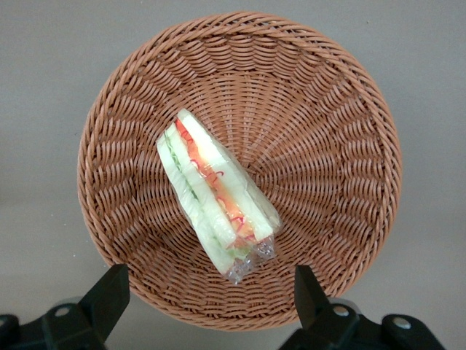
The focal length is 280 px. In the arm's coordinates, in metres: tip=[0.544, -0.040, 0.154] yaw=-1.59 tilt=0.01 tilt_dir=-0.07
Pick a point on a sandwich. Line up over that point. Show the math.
Sandwich: pixel (215, 197)
Spot straight below the gripper: (216, 250)
Error right in the image: about -0.002 m
Error up in the image: about 0.031 m
Image right, in the arm's axes = (cos(yaw), sin(yaw)) = (cos(-1.59), sin(-1.59)) = (-0.019, -1.000)
Image up, in the arm's axes = (-sin(yaw), cos(yaw)) = (1.000, -0.019)
Move = error right * image right + error up * image up = -0.002 * (-0.019, -1.000) + 0.031 * (1.000, -0.019) = (0.031, 0.001) m
New position = tip + move = (0.544, -0.040) + (0.031, 0.001) = (0.575, -0.039) m
Distance to move = sqrt(0.031^2 + 0.001^2) = 0.031 m
Lined up to begin with (within 0.02 m)? 0.031 >= 0.02, so no
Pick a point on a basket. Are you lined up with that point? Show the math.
Basket: pixel (328, 131)
Spot straight below the gripper: (216, 250)
Error right in the image: about 0.109 m
Error up in the image: about 0.078 m
Image right, in the arm's axes = (cos(yaw), sin(yaw)) = (cos(-1.59), sin(-1.59)) = (-0.019, -1.000)
Image up, in the arm's axes = (-sin(yaw), cos(yaw)) = (1.000, -0.019)
Move = error right * image right + error up * image up = 0.109 * (-0.019, -1.000) + 0.078 * (1.000, -0.019) = (0.076, -0.110) m
New position = tip + move = (0.544, -0.040) + (0.076, -0.110) = (0.620, -0.150) m
Distance to move = sqrt(0.076^2 + (-0.110)^2) = 0.134 m
Lined up (within 0.02 m)? 0.134 >= 0.02, so no
